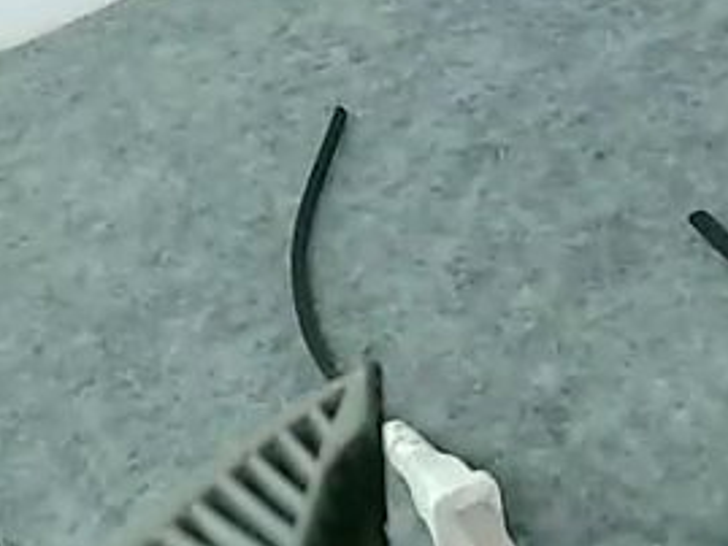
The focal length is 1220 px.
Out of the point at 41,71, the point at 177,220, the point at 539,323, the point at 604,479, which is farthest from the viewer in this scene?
the point at 41,71

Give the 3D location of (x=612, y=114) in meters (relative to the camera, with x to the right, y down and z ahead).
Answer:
(0.066, -0.042, 0.316)

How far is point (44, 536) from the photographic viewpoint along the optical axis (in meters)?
0.30

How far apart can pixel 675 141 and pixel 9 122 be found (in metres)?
0.24

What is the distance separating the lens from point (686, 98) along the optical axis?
0.31 meters

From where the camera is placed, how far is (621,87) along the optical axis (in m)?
0.32

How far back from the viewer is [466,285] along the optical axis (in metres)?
0.30

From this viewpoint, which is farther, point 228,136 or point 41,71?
point 41,71

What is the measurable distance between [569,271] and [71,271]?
15.4 cm

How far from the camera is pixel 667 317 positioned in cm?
26.8

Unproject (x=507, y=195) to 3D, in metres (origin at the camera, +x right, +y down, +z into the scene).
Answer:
(0.037, -0.020, 0.312)

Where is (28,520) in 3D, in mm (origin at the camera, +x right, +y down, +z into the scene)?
(-79, 59, 310)

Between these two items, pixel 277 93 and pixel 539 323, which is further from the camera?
pixel 277 93

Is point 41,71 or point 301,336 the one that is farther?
point 41,71

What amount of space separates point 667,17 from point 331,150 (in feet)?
0.34

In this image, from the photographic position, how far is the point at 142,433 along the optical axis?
312 mm

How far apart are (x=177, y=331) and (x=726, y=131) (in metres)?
0.15

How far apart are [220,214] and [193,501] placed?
253 millimetres

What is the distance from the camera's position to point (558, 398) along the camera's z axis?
0.872 ft

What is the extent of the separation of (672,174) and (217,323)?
12.4 cm

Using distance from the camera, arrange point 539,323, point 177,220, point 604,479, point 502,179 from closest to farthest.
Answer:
point 604,479 → point 539,323 → point 502,179 → point 177,220

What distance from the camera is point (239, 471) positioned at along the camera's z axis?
0.11 metres

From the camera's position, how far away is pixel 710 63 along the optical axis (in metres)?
0.31
